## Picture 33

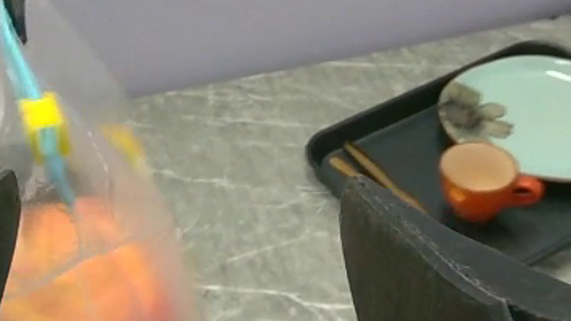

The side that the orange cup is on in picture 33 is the right.
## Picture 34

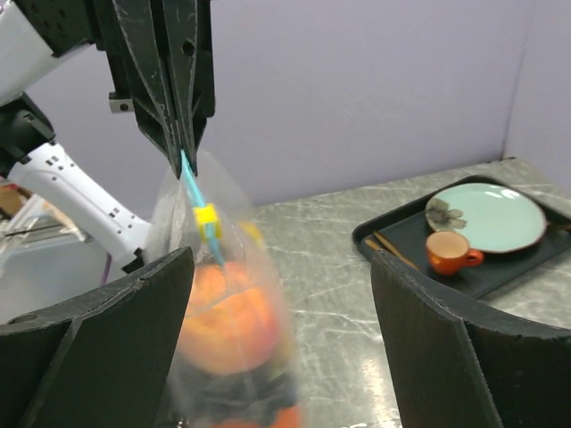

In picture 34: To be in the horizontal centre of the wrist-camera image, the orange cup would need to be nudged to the left.
